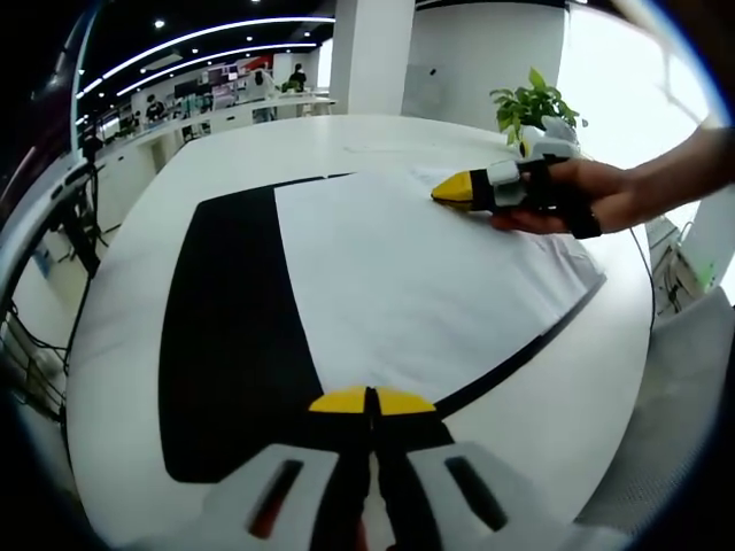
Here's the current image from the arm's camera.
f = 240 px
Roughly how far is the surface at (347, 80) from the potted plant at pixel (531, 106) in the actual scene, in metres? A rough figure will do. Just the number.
2.29
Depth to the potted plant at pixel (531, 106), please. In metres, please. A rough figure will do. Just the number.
0.56
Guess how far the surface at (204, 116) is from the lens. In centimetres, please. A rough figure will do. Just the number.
163
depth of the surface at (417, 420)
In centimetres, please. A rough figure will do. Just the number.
8
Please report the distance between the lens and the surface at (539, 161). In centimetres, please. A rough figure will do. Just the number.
17
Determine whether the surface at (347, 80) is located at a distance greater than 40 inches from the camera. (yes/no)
yes
